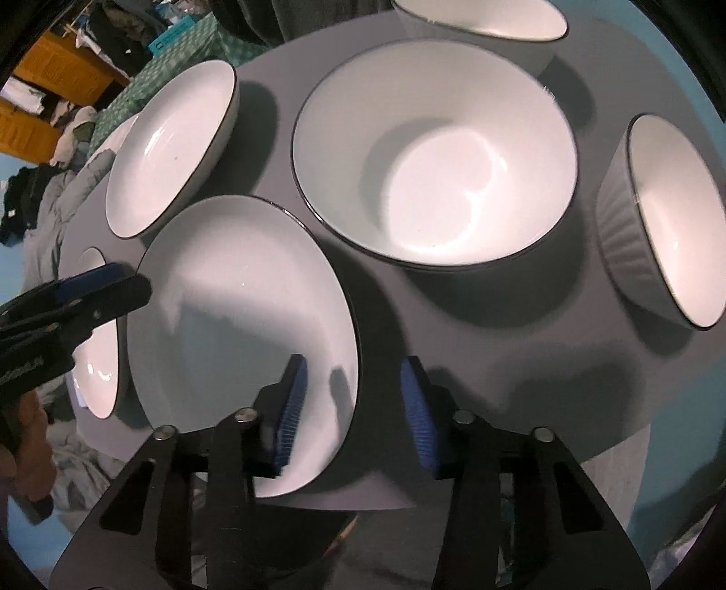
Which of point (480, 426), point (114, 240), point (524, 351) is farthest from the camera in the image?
point (114, 240)

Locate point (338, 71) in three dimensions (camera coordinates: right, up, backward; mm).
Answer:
(-6, 102, -99)

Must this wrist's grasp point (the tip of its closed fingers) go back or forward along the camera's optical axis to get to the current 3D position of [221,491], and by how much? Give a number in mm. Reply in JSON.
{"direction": "back", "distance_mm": 84}

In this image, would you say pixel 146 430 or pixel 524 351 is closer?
pixel 524 351

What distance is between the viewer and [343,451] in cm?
13.6

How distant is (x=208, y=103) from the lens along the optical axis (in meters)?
0.178

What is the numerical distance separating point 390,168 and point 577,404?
163mm

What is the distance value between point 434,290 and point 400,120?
9.0cm

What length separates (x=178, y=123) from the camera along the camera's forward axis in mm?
188

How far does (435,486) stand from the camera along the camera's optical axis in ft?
0.395

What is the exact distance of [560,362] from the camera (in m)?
0.109

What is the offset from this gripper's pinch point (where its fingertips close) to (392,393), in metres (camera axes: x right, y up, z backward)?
(0.019, -0.013, -0.003)

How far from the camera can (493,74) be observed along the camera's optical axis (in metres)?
0.081

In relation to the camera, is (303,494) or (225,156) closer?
(303,494)

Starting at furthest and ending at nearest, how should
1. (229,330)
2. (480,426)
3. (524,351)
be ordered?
(229,330) → (524,351) → (480,426)

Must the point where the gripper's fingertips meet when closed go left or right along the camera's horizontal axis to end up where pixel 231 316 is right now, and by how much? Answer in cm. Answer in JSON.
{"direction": "left", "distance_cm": 7.3}

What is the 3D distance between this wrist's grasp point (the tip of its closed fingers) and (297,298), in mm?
47

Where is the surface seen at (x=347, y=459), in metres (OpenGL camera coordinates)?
(-0.003, -0.090, -0.135)

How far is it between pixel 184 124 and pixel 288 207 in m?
0.158

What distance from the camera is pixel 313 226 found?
0.150 m

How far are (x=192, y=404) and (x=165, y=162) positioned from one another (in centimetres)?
20.1

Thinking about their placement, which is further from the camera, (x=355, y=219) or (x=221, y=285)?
(x=221, y=285)

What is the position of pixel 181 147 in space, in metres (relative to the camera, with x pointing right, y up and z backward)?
(-0.146, 0.126, -0.184)

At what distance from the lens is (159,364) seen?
16.3cm

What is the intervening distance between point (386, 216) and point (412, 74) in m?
0.076

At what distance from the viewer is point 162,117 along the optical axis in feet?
0.615

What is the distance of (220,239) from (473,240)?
5.53 inches
